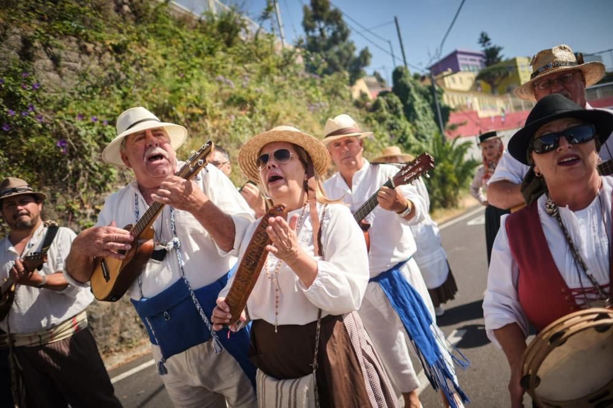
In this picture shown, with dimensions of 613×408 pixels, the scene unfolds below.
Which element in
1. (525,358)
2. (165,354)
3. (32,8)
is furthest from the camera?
(32,8)

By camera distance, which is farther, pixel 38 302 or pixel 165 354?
pixel 38 302

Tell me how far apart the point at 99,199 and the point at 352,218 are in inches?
216

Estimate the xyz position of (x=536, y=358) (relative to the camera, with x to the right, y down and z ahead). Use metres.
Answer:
(0.84, 0.57, 1.36)

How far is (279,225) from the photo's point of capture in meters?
1.53

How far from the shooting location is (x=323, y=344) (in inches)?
69.9

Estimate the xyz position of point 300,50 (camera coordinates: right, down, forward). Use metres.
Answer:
(-0.32, -7.58, 18.38)

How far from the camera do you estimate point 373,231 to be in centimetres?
314

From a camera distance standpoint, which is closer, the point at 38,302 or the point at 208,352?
the point at 208,352

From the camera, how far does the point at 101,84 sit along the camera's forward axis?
7.66m

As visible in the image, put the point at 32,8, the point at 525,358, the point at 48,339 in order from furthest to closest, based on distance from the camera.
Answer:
the point at 32,8, the point at 48,339, the point at 525,358

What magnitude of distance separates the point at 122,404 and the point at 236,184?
5.03 m

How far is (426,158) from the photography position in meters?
2.74

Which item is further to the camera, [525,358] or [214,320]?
[214,320]

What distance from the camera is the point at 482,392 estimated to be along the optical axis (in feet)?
10.2

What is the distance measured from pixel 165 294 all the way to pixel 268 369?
0.81m

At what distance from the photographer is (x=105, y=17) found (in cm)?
975

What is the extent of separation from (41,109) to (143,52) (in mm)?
4034

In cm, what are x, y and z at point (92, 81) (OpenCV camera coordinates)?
(-439, -252, 764)

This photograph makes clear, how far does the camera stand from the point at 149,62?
9.21m

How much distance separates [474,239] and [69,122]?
9.02 metres

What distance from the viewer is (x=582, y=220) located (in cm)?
165

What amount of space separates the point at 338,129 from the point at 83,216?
4.57m
